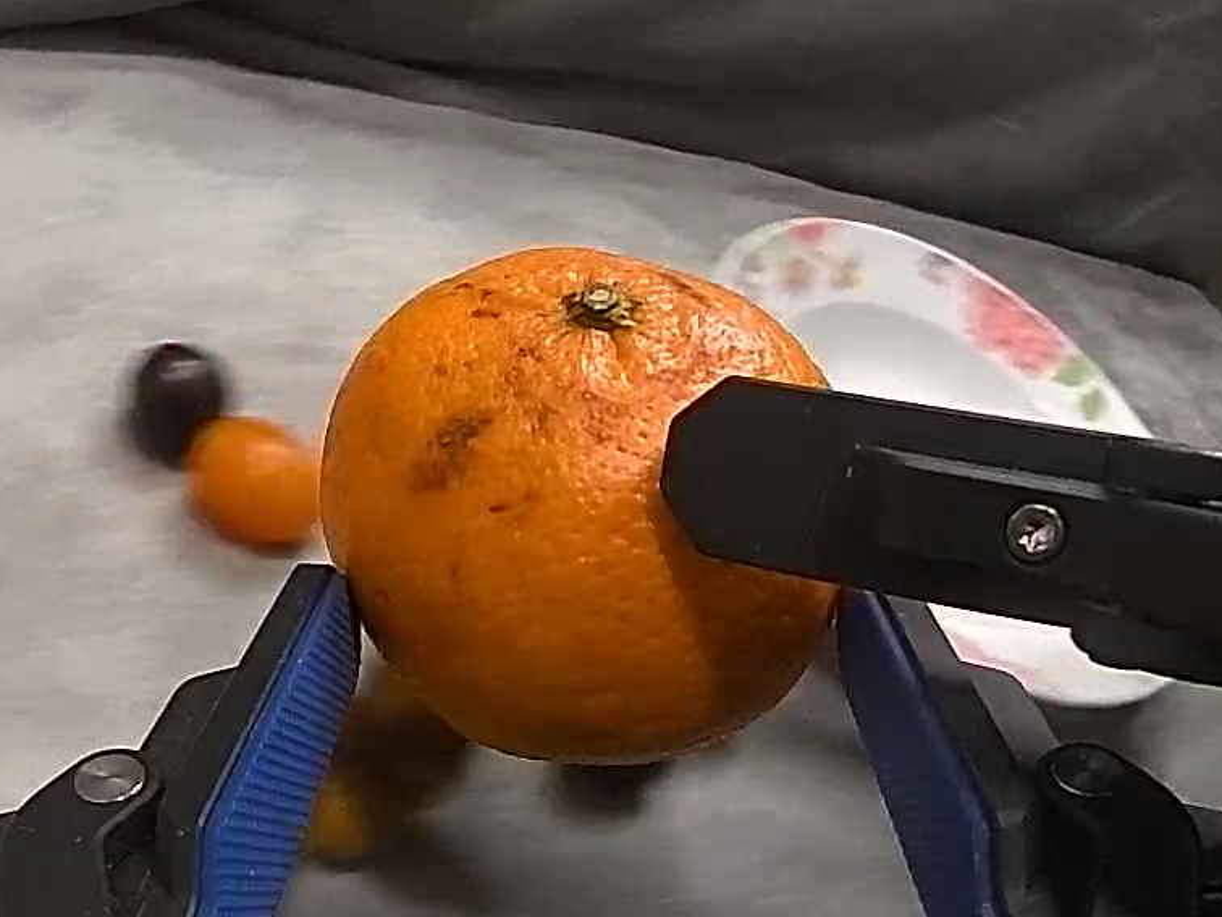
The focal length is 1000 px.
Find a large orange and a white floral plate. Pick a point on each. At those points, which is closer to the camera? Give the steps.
Large orange: pixel (500, 529), depth ≈ 10.6 cm
White floral plate: pixel (894, 317), depth ≈ 32.3 cm
Depths: 10.6 < 32.3
Answer: large orange
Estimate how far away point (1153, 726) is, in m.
0.244
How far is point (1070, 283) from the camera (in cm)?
44.7
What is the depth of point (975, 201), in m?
0.445
